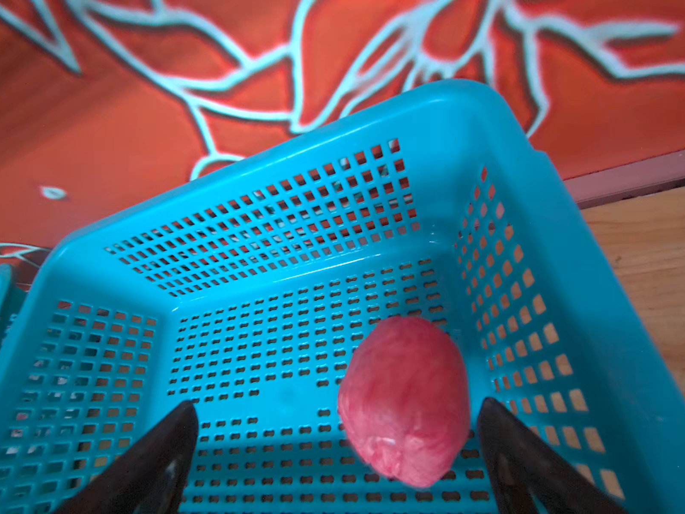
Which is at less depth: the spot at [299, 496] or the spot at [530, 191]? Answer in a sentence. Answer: Depth-wise, of the spot at [299, 496] and the spot at [530, 191], the nearer is the spot at [530, 191].
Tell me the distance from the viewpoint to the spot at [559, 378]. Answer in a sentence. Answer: Seen from the camera, the spot at [559, 378] lies at a depth of 10.6 cm.
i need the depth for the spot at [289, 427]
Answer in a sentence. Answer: The distance from the camera to the spot at [289, 427] is 21.6 cm.
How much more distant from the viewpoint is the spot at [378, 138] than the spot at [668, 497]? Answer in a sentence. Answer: Depth-wise, the spot at [378, 138] exceeds the spot at [668, 497] by 9.5 cm.
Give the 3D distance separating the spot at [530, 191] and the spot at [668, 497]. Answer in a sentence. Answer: The 3D distance between the spot at [530, 191] and the spot at [668, 497] comes to 8.9 cm.
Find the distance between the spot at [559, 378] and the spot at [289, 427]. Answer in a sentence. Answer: Measured point to point, the spot at [559, 378] and the spot at [289, 427] are 17.9 cm apart.
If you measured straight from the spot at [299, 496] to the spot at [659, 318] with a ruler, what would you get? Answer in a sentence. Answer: The spot at [299, 496] and the spot at [659, 318] are 24.0 cm apart.
